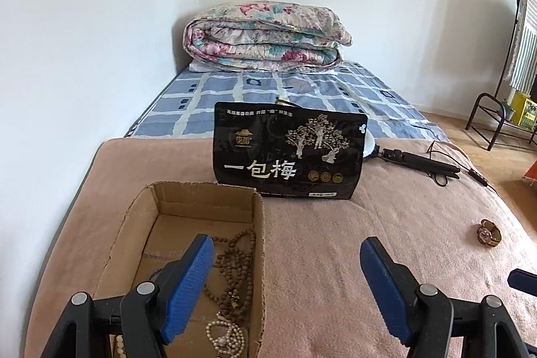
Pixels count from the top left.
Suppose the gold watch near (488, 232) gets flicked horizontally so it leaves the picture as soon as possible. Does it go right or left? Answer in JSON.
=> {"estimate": "right"}
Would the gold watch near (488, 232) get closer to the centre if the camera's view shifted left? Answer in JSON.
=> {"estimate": "no"}
